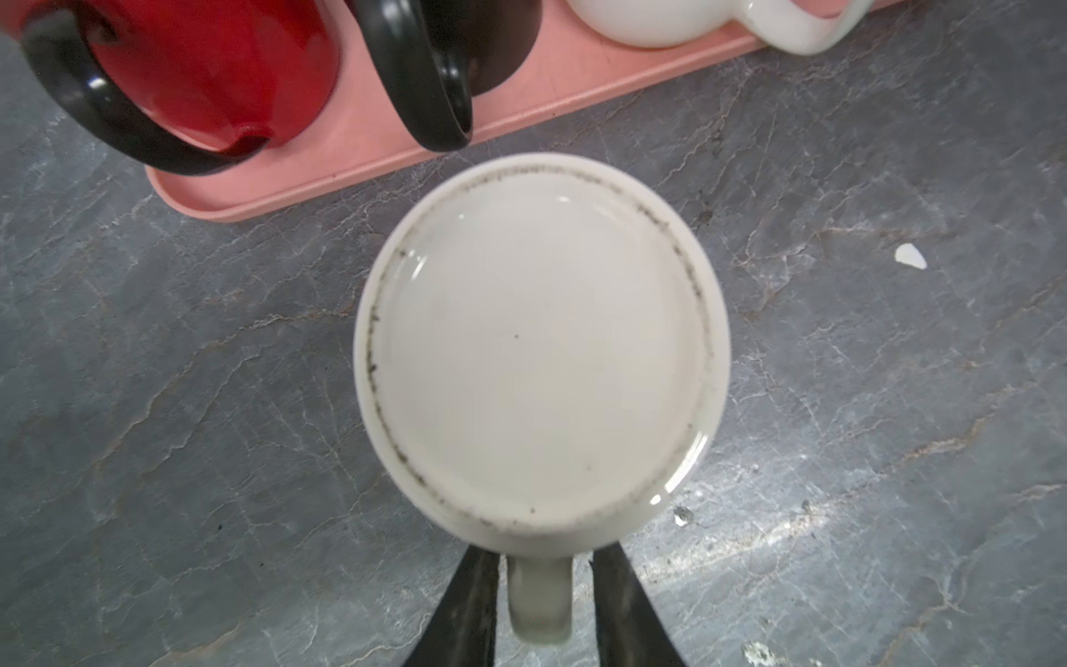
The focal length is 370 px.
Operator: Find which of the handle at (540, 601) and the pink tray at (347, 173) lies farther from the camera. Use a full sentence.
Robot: Between the pink tray at (347, 173) and the handle at (540, 601), the one that lies farther from the camera is the pink tray.
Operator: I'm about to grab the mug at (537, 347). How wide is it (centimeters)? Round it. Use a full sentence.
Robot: A gripper closing on the mug at (537, 347) needs an opening of about 8 centimeters.
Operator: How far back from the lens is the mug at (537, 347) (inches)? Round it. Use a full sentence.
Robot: The range from the camera to the mug at (537, 347) is 3 inches.
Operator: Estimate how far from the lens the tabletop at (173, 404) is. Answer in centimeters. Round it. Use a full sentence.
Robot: The tabletop at (173, 404) sits 17 centimeters from the camera.
